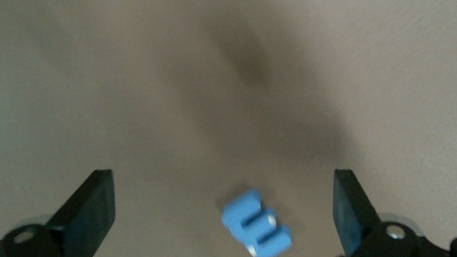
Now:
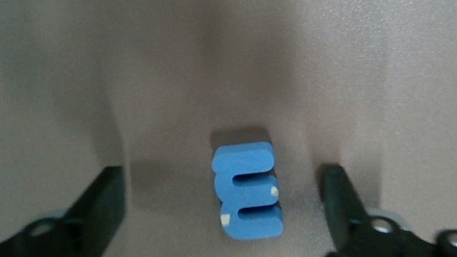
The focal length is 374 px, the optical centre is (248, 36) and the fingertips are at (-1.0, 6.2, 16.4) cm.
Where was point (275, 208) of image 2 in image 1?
[283, 228]
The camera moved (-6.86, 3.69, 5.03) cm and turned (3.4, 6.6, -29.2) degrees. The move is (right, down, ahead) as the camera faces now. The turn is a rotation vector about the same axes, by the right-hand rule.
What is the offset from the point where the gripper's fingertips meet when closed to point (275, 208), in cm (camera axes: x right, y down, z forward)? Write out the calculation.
In image 1: (283, 228)
Lens distortion: small
With the camera's turn undone = (283, 228) rotated by (-3.4, -6.6, 29.2) degrees = (134, 240)
Disparity in x = 134 - 275 = -141 px
Pixels from centre = 134 - 248 = -114 px
Depth = (focal length * move right - pixels from centre * move ahead) / disparity = (374 * (-6.86) - (-114) * 5.03) / (-141) = (-2565.64 - (-573.42)) / (-141) = -1992.22 / (-141) = 14.1 cm
Right of the camera = (x - centre x) * depth / focal length = (275 - 248) * 14.1 / 374 = 1.0 cm
Down from the camera = (y - centre y) * depth / focal length = (208 - 36) * 14.1 / 374 = 6.5 cm
From the fingertips = (right, down, depth) - fingertips = (1.0, 6.5, 14.1) - (-1.0, 6.2, 16.4) = (2.0, 0.3, -2.3) cm
Would closing now pinch that exact spot? maybe
